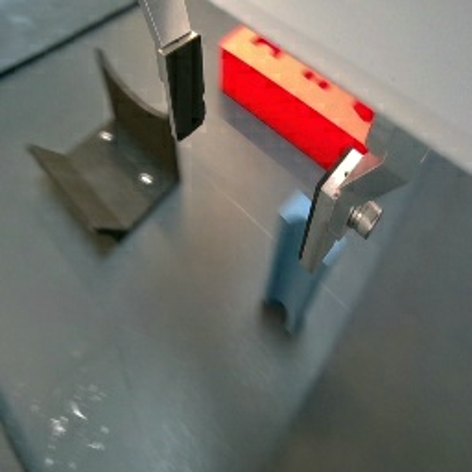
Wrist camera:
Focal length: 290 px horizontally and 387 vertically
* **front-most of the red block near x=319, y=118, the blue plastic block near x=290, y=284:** The blue plastic block
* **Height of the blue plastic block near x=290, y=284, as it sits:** 10 centimeters
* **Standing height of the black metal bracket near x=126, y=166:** 6 centimeters
